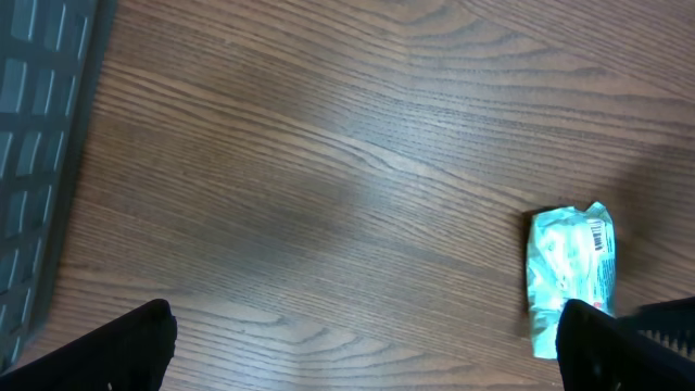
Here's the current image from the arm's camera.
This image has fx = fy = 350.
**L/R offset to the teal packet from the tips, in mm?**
184 right

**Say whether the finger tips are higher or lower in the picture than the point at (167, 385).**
higher

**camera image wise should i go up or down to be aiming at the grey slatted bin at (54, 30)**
up

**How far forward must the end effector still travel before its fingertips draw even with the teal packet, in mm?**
170

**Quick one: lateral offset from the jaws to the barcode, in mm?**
204 right

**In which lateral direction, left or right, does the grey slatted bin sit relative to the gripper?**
left

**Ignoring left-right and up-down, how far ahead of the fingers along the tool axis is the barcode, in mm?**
182

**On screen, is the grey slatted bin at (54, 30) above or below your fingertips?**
above

